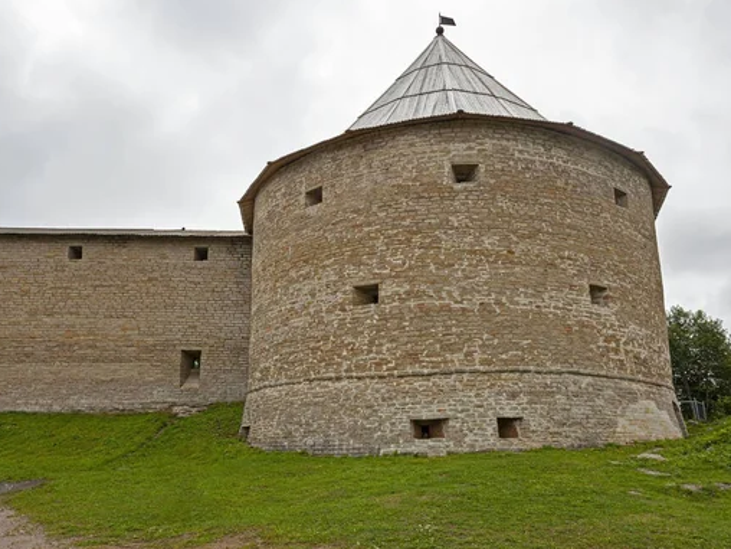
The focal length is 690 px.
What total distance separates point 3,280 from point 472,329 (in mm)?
14064

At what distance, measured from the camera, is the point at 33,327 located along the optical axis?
19075 mm

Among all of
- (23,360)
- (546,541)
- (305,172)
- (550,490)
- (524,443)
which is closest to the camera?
(546,541)

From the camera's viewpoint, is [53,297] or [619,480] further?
[53,297]

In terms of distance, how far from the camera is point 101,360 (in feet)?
61.7

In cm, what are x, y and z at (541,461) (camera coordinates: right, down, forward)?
(268, 285, 1057)

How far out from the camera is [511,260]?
13233 millimetres

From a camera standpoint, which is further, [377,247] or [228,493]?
[377,247]

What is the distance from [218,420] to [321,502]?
8898 mm

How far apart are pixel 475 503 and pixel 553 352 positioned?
5308 mm

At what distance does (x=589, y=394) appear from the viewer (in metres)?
12.7

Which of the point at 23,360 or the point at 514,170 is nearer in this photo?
the point at 514,170

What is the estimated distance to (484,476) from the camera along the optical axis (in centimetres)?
961

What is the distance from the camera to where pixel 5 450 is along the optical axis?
51.1 ft

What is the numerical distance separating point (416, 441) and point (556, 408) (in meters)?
2.57

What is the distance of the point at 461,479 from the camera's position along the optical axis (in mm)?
9461

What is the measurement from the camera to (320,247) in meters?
14.4

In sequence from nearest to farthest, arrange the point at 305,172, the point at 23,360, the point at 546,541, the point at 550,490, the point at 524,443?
the point at 546,541, the point at 550,490, the point at 524,443, the point at 305,172, the point at 23,360

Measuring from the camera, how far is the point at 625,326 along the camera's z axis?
1384 centimetres

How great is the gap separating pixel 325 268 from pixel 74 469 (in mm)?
6366

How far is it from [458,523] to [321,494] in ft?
8.19

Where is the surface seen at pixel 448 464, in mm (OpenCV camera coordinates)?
(1283, 2946, 10751)

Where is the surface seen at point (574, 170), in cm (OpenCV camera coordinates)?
(431, -214, 1427)
